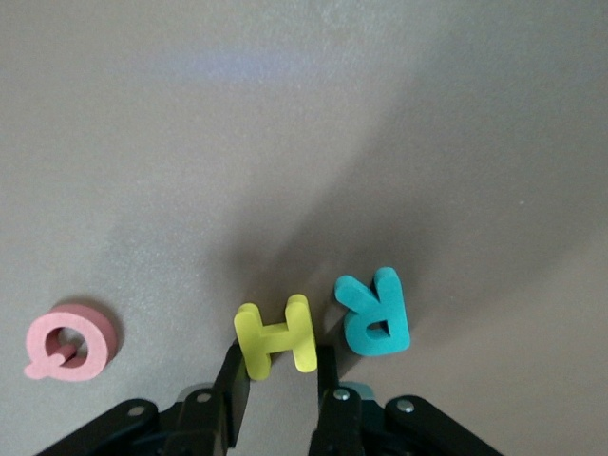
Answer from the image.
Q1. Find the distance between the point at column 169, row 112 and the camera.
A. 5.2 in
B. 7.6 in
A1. A

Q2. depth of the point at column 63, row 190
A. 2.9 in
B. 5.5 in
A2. B

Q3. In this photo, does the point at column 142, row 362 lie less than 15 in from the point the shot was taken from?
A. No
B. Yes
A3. B

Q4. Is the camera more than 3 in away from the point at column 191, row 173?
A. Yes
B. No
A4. A

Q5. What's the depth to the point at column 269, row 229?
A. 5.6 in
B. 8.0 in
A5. A

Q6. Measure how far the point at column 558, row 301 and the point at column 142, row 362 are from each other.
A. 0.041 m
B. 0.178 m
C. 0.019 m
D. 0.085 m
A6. B

